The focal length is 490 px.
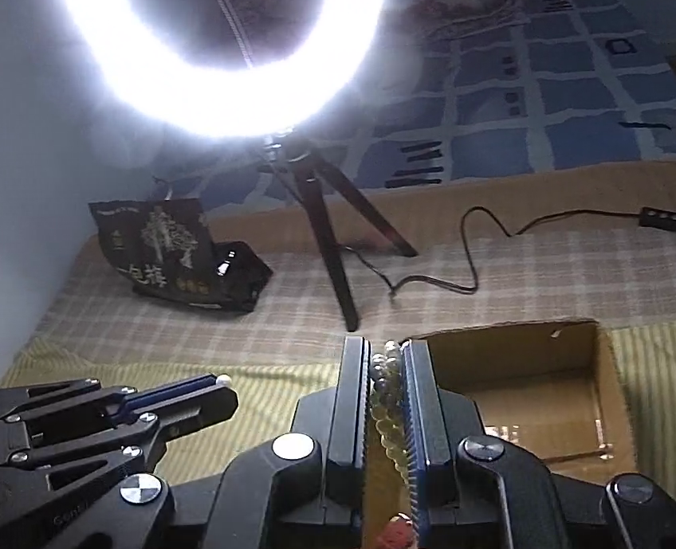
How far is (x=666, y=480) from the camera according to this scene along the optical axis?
0.27m

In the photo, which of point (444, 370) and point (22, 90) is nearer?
point (444, 370)

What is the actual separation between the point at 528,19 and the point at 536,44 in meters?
0.18

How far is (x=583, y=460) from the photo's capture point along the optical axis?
1.001 feet

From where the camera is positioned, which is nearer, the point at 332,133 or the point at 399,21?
the point at 332,133

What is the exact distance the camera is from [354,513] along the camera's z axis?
0.08 m

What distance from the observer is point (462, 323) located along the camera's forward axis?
44.8 cm

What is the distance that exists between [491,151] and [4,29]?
81.7 cm

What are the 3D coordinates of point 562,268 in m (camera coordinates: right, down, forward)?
(0.217, -0.002, 0.443)

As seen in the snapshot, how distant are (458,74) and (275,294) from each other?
23.36 inches

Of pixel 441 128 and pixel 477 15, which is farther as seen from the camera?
pixel 477 15

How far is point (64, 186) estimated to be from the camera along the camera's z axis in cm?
76.6

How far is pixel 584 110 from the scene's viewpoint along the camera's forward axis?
65.1 cm

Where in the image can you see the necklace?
[386, 398]

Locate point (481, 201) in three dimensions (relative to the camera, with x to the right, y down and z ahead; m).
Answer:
(0.168, -0.084, 0.556)

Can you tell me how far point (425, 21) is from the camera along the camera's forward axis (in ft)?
3.32

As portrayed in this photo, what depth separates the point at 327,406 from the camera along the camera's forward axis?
3.75 inches

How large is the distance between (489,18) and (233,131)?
2.768 ft

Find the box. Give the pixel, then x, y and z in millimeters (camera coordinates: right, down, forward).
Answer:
[609, 386], at (187, 83, 300)
